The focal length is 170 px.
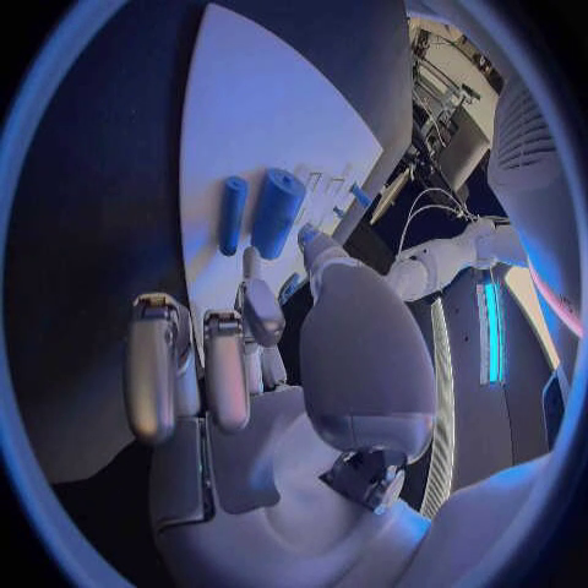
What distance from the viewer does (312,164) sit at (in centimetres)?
14.9

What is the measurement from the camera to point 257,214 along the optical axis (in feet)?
0.42

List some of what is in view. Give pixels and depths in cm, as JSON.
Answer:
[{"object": "thin blue cylinder", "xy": [234, 214], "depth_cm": 10.0}, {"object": "board", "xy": [263, 110], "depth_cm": 7.6}, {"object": "thick cylinder", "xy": [278, 212], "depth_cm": 11.5}]

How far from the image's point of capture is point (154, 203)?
68 mm

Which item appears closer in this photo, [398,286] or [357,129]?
[357,129]

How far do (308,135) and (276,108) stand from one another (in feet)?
0.15

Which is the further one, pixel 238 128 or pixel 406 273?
pixel 406 273

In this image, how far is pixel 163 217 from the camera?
7.8 cm

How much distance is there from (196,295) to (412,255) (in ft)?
1.61

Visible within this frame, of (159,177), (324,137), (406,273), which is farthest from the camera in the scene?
(406,273)

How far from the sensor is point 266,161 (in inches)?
4.23

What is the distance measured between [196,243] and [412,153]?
0.91 metres

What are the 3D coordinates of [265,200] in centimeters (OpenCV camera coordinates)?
(-1.8, -5.5, 11.4)

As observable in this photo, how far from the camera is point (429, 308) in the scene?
2495 millimetres

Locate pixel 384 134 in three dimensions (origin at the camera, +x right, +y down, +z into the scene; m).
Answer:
(0.176, -0.238, 0.222)

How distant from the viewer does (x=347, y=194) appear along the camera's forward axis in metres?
0.28

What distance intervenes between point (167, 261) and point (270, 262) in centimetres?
15.0

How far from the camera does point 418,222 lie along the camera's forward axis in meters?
2.15
